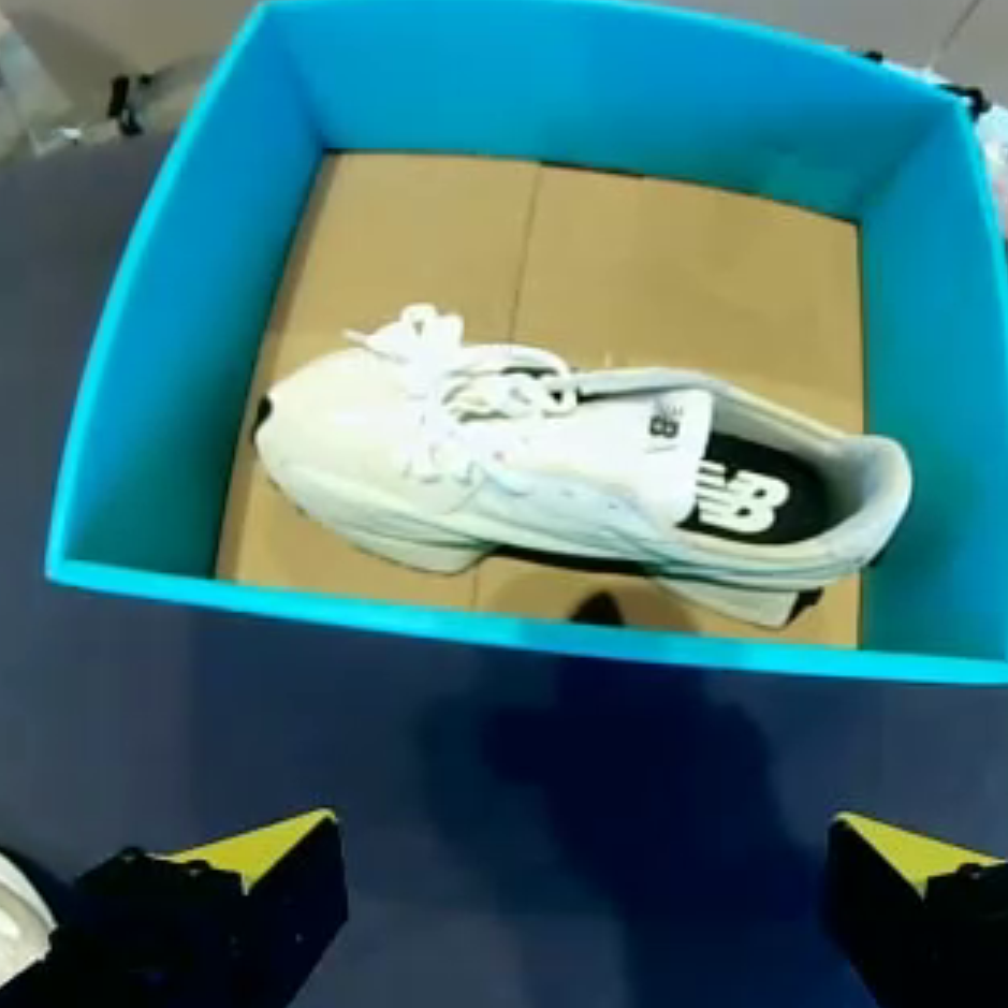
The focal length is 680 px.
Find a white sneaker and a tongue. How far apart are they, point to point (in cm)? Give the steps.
White sneaker: pixel (436, 449), depth ~ 25.9 cm
Tongue: pixel (639, 446), depth ~ 24.2 cm
Gap across the image ~ 7.8 cm
Depth gap = 25.9 - 24.2 = 1.7 cm
Distance = sqrt(gap across the image**2 + depth gap**2) = sqrt(7.8**2 + 1.7**2) = 8.0 cm
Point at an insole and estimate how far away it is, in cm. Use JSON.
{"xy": [758, 494], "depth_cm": 31.1}
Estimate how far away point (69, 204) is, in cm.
34.2
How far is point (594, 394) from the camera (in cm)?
25.8
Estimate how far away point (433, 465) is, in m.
0.261
